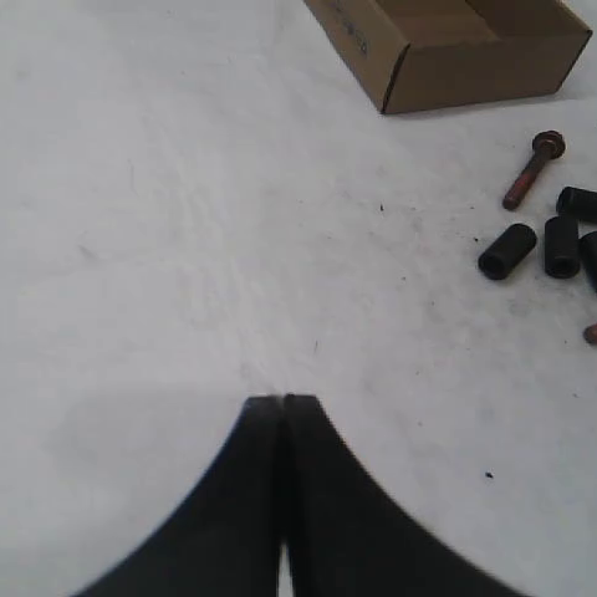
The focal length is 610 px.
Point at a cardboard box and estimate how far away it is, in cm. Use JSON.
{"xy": [421, 55], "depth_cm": 36.2}
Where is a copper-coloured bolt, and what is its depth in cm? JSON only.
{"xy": [547, 143], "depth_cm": 38.8}
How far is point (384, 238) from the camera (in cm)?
33.2
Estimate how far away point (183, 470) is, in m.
0.236
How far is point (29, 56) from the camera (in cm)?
39.3
